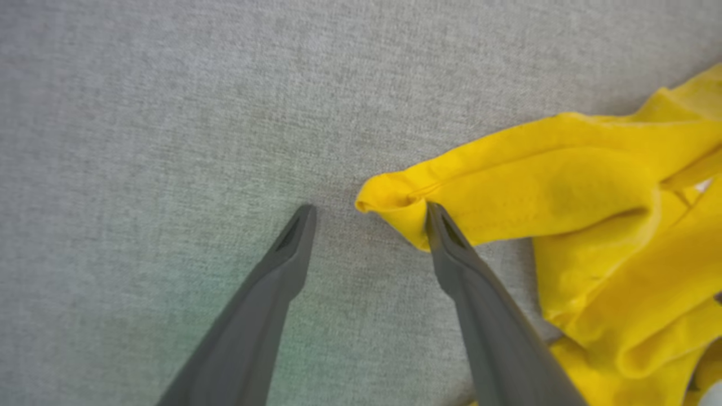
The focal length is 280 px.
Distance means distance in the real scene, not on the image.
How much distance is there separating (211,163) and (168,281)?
0.043 meters

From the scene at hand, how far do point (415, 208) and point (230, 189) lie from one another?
61 millimetres

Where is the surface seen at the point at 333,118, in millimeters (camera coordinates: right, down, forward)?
(-9, -24, 92)

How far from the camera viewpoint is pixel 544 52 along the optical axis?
0.097 meters

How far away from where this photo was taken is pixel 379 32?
0.300 ft

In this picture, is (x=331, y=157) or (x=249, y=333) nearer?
(x=249, y=333)

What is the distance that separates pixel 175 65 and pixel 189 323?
0.287 feet

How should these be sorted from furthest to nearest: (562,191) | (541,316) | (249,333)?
(541,316)
(562,191)
(249,333)

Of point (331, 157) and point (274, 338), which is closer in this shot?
point (274, 338)

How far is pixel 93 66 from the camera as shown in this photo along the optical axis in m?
0.087

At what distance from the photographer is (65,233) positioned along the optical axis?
3.46 inches

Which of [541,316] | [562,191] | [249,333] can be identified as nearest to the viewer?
[249,333]

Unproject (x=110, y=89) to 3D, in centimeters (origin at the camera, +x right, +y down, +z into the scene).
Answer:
(-8.3, -3.4, 8.7)

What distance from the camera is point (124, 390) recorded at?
0.311ft

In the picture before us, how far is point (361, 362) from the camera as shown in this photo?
100 millimetres

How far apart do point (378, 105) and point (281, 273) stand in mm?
61

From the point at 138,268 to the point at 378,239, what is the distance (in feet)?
0.270

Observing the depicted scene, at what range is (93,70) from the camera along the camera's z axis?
8.7cm

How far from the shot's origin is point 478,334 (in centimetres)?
6.2

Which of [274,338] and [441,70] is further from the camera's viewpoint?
[441,70]

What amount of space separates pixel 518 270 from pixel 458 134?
0.059 m

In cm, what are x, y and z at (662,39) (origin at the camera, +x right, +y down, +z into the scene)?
(12.0, -6.1, 10.2)

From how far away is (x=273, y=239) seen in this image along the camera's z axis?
0.093 metres
